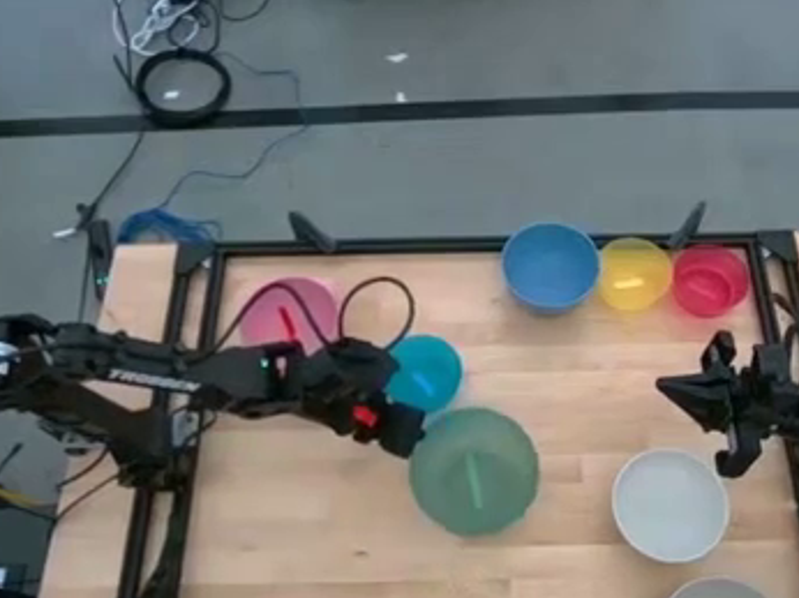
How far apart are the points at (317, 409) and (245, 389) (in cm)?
9.9
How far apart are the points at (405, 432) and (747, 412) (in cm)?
39.2
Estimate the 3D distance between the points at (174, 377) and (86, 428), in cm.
16.0
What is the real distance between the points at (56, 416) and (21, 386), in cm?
11.8
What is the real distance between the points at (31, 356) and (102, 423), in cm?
12.7
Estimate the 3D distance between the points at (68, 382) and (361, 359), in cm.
29.0
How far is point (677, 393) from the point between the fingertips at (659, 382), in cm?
2.4
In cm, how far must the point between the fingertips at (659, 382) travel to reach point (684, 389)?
2.9
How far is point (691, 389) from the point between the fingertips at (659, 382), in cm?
3.6
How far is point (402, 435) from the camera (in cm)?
86.3
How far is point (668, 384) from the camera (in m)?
0.837
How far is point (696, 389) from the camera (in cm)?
83.5
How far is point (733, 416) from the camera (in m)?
0.830
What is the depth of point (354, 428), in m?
0.905
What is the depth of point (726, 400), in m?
0.812
